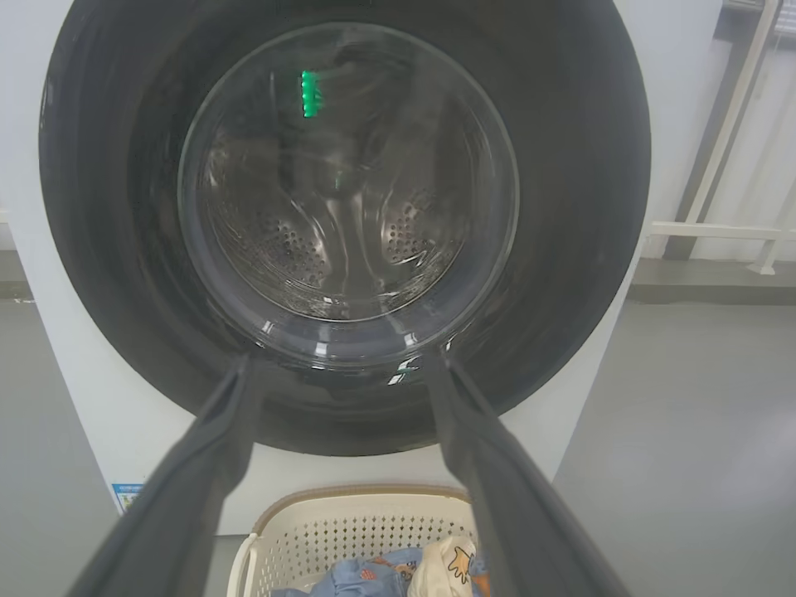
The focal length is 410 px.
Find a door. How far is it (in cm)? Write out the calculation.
Location: (573, 208)
Endpoints: (50, 228), (640, 228)
Apparent size = 640 − 50 = 590 px
True size ≈ 48.5 cm
Depth = focal length × true size ÷ apparent size = 410 × 48.5 ÷ 590 = 33.7 cm
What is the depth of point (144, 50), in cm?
27.1
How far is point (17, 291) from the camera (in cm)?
119.8
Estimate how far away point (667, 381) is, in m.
0.975
